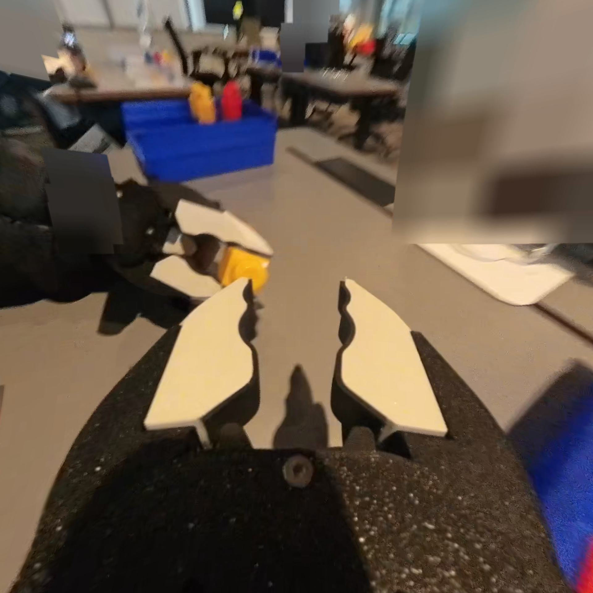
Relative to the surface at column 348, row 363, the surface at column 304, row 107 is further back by two hundred eighty-seven centimetres.
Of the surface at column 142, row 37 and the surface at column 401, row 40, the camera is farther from the surface at column 401, row 40.
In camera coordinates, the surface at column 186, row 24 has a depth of four hundred seventy-six centimetres.
